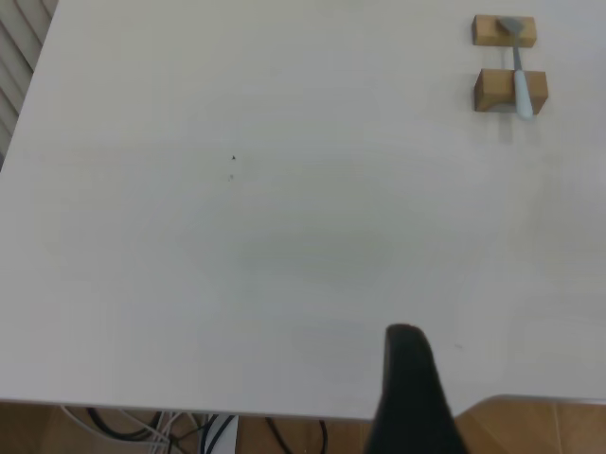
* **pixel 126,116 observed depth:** 0.58 meters
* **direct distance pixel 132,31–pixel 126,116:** 0.11 meters
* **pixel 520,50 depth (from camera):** 0.61 meters
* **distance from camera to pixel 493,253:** 0.51 meters
